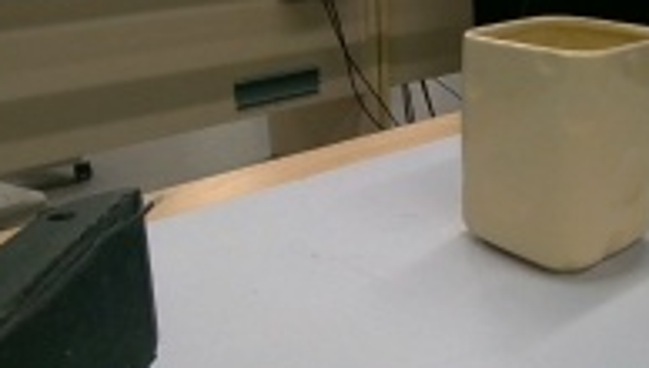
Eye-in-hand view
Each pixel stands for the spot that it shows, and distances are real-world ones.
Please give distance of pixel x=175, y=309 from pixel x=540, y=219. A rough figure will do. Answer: Approximately 7 inches
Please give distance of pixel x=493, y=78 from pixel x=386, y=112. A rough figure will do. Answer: Approximately 58 inches
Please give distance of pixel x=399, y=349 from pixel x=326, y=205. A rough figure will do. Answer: Approximately 6 inches
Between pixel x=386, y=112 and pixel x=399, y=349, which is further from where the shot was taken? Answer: Pixel x=386, y=112
